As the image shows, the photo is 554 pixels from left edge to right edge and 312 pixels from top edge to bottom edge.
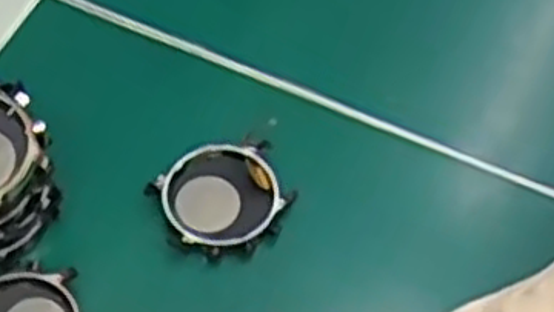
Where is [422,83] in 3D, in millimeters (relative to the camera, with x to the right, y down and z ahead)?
(65, -32, 462)

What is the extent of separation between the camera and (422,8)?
0.452m

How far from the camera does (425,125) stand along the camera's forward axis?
0.468 m

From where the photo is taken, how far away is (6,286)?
361mm

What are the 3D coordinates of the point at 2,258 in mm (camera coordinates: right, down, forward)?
(-103, 38, 367)

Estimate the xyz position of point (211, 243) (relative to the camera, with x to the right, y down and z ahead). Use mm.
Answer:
(-24, 33, 373)

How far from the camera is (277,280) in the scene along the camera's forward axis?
46.7 cm

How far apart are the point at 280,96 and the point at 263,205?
0.199 ft

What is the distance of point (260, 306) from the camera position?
18.50 inches

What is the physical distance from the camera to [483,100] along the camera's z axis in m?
0.459

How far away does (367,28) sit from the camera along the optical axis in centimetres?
45.5

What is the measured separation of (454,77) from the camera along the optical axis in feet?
1.500

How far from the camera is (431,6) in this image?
17.78 inches
